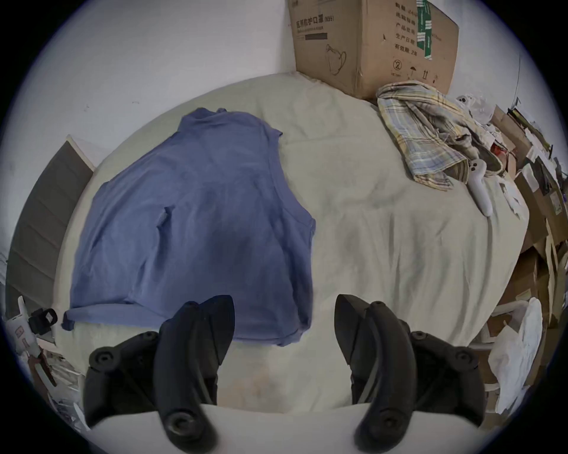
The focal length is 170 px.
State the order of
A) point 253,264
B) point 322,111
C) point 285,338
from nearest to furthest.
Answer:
1. point 285,338
2. point 253,264
3. point 322,111

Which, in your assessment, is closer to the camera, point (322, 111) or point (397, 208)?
point (397, 208)

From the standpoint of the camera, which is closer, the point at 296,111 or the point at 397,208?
the point at 397,208

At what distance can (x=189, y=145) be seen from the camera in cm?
32.6

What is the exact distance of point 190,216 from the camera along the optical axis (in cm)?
21.3

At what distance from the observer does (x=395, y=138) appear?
0.838 feet

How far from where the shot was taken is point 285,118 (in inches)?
12.70

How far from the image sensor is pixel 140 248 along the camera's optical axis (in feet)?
0.660

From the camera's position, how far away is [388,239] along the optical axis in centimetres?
16.8

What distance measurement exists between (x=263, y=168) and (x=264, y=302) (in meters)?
0.185

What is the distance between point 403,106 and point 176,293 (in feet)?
1.858

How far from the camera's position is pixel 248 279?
0.164 meters

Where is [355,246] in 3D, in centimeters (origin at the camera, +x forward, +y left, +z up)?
(17.0, -7.7, -2.0)

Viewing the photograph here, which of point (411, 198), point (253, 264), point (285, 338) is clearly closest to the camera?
point (285, 338)

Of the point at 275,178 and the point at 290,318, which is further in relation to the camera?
the point at 275,178

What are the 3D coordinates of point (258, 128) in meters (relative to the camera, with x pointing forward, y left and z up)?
(0.304, 0.052, 0.202)

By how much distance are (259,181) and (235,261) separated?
0.383 feet

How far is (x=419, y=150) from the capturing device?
0.693 feet

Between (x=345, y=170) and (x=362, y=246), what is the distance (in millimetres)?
118

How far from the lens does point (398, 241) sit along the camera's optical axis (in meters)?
0.164

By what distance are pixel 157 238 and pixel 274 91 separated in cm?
56.2

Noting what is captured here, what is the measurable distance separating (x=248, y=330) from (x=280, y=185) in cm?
17.7

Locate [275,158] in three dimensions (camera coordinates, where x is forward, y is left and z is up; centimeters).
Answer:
(25.0, 1.3, 10.8)
